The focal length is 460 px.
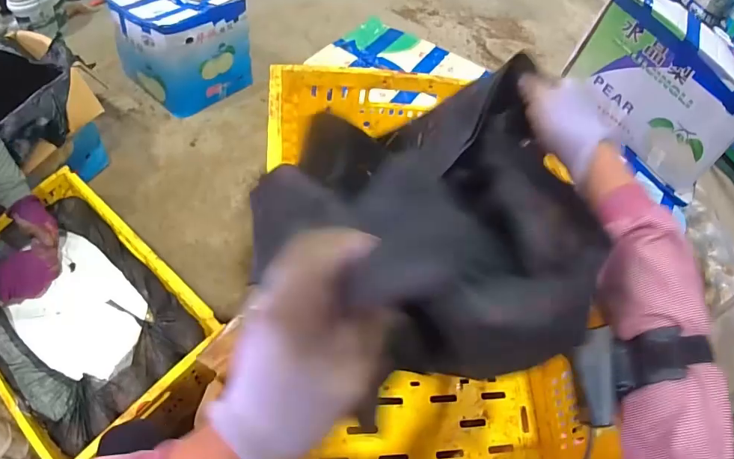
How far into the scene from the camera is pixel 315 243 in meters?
0.241

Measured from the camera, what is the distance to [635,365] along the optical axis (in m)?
0.261

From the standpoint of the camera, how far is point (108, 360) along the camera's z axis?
674mm

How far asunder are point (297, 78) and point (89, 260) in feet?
1.731

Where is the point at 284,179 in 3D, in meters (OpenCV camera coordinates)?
(-0.082, -0.051, 0.456)

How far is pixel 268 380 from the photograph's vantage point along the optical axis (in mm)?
221

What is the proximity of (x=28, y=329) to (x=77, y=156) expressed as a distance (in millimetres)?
536

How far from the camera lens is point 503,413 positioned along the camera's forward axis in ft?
1.928

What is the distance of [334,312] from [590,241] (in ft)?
0.548

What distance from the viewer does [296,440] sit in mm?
213

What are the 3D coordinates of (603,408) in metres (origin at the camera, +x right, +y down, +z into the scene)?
(0.165, 0.112, 0.266)

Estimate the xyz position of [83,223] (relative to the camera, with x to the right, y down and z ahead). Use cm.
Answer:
(-58.6, -3.4, 83.2)

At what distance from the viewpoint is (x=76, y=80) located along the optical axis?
881mm

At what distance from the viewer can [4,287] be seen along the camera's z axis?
2.114 ft

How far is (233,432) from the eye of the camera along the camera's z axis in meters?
0.216
